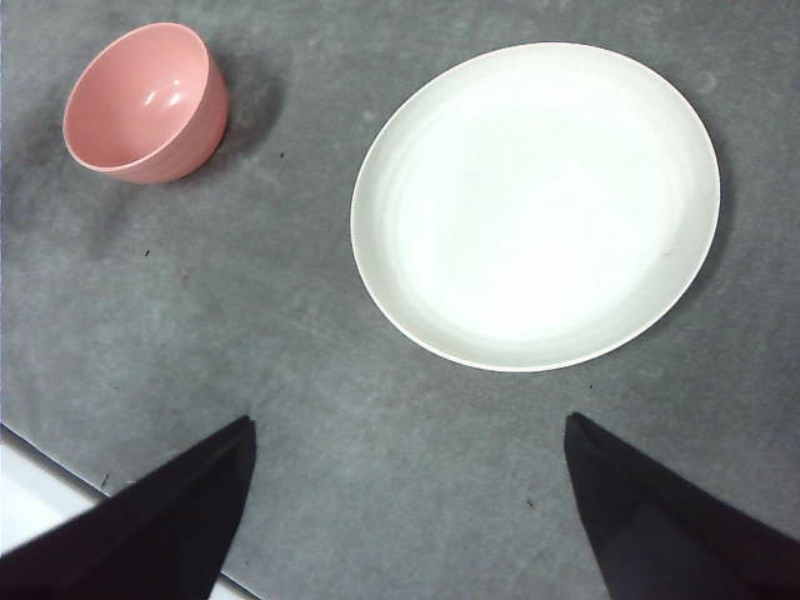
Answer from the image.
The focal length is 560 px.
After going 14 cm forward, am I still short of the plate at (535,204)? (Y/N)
Y
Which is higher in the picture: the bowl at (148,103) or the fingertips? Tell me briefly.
In the picture, the bowl at (148,103) appears higher than the fingertips.
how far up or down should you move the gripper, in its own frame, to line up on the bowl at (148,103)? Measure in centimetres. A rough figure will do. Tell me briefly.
The gripper should go 5 cm up.
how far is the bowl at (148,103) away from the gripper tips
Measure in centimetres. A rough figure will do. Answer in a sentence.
The gap from the gripper tips to the bowl is around 42 cm.
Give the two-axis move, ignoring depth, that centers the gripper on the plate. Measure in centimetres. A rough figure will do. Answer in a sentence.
Pointing the fingers straight at the plate calls for a shift of 7 cm right and 0 cm up.
